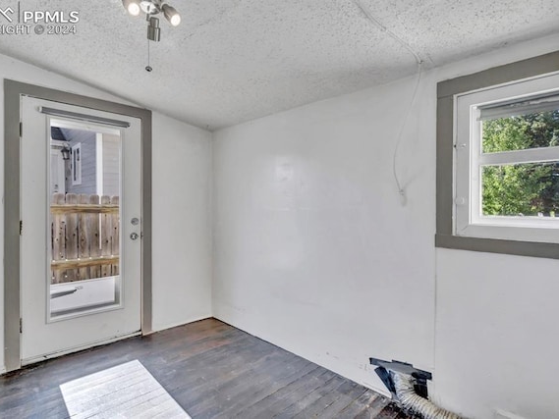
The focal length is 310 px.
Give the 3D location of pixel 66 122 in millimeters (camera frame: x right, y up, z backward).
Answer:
(-1810, 741, -2551)

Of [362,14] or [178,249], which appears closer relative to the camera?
[362,14]

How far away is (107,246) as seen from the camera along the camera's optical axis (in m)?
2.81

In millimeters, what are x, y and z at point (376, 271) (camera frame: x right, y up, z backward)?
(646, -413, -2074)

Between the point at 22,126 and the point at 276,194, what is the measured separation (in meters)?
2.06

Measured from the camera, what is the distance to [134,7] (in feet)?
4.14

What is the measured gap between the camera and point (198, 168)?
3.34m

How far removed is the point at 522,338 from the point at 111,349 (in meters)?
2.90

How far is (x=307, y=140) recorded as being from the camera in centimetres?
249

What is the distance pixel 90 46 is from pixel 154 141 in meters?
1.07

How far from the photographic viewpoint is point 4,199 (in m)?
2.22

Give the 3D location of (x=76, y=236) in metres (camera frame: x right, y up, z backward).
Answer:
(-1.78, -0.24, -2.64)

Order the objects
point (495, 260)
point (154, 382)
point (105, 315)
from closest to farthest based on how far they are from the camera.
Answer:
1. point (495, 260)
2. point (154, 382)
3. point (105, 315)

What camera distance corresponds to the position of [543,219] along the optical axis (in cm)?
155

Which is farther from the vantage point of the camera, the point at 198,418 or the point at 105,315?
the point at 105,315

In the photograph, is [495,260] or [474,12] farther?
[495,260]

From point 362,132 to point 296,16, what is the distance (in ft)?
2.98

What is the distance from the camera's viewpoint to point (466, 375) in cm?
173

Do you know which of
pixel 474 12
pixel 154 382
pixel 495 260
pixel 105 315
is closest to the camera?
pixel 474 12

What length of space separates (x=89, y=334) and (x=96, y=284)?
0.43 meters

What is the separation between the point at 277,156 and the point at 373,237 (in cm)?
113

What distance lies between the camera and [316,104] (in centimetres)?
242

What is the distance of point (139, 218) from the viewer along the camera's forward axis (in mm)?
2906
